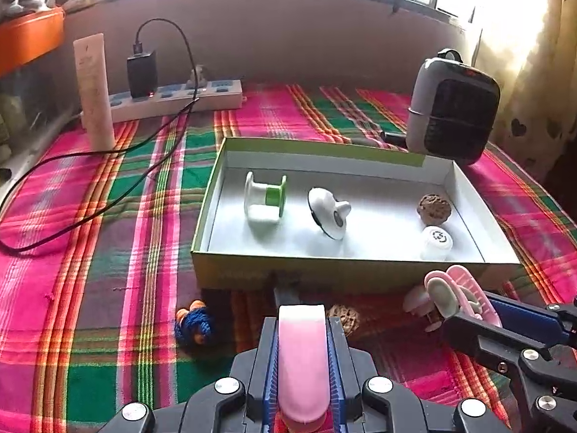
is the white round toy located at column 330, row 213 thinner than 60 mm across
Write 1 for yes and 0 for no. 1
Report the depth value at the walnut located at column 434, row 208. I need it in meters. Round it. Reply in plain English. Measured from the camera, the walnut located at column 434, row 208 is 0.25 m away.
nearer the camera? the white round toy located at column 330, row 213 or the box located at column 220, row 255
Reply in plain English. Weighing the white round toy located at column 330, row 213 against the box located at column 220, row 255 for camera distance, the nearer is the box.
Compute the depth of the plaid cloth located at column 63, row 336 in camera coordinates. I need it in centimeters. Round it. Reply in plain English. The range from the camera to the plaid cloth located at column 63, row 336 is 15 cm.
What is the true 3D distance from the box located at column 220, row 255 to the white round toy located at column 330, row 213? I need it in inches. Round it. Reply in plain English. The vector from the box located at column 220, row 255 to the white round toy located at column 330, row 213 has a length of 4 in.
